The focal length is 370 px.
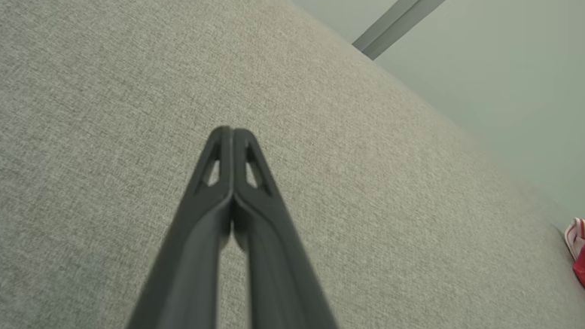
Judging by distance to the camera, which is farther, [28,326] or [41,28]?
[41,28]

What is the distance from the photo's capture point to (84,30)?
17.2cm

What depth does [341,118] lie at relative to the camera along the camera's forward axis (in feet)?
0.972

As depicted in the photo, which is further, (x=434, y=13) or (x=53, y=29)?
(x=434, y=13)

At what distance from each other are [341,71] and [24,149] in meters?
0.278

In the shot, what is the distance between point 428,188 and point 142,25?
0.257 metres

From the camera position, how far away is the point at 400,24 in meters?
0.679

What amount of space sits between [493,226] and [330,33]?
0.787ft

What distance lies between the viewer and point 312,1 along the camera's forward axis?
2.062ft

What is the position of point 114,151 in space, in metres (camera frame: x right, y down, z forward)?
(-0.080, -0.005, 0.155)

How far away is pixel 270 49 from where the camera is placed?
0.931 ft

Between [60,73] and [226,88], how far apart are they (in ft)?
0.323

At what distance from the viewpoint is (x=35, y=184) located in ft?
0.419

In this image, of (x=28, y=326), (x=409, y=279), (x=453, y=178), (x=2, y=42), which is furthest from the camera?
(x=453, y=178)

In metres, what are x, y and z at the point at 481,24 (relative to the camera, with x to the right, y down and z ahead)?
(0.327, -0.246, 0.680)

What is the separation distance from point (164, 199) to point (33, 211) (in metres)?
0.054

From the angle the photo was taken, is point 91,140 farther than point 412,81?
No

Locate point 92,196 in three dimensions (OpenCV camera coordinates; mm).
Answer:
(-82, 14, 141)

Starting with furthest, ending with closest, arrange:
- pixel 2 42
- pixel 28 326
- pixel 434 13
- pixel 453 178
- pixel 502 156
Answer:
pixel 502 156 > pixel 434 13 > pixel 453 178 > pixel 2 42 > pixel 28 326

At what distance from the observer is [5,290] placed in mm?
110

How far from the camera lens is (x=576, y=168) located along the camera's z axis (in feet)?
3.048

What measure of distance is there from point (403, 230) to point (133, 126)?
19.6 centimetres

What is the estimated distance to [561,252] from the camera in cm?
46.3
